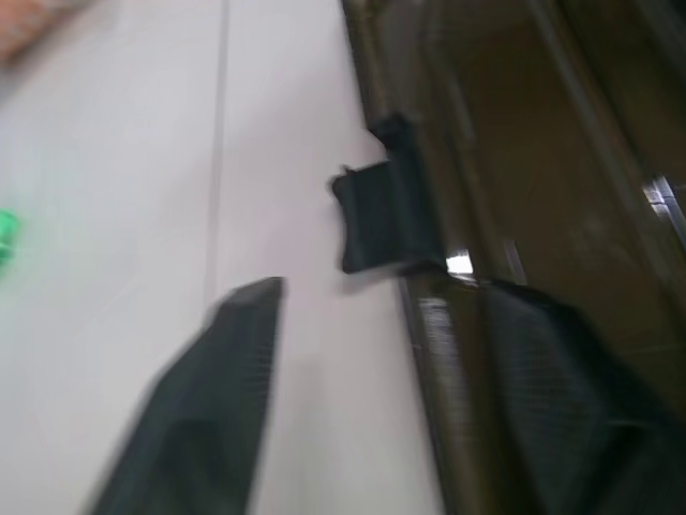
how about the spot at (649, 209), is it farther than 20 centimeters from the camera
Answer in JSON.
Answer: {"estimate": false}
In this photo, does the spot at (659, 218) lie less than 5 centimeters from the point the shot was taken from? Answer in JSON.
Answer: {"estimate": false}
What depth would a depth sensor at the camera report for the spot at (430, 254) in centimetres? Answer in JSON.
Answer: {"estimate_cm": 11.1}
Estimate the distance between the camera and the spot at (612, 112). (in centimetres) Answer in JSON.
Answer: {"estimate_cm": 10.3}
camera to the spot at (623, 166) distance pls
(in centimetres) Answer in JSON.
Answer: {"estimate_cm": 9.8}
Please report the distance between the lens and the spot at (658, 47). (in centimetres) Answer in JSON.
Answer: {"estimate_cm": 10.0}
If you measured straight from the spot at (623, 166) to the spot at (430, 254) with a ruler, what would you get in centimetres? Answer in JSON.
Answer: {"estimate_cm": 4.9}
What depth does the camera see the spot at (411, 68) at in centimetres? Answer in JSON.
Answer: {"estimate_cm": 13.7}
